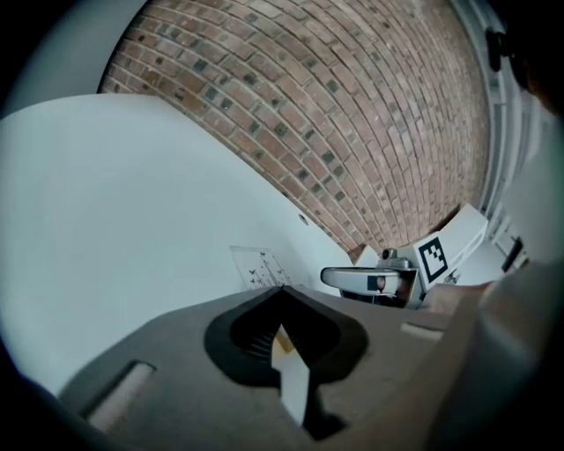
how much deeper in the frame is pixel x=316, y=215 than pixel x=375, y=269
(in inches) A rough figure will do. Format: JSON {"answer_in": 19}
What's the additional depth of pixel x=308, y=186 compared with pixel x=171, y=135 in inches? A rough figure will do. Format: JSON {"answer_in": 12}
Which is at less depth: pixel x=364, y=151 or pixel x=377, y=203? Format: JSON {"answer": "pixel x=364, y=151"}
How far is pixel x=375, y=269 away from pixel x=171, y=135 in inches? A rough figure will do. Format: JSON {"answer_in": 18}
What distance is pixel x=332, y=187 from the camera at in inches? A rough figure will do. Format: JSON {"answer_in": 21}
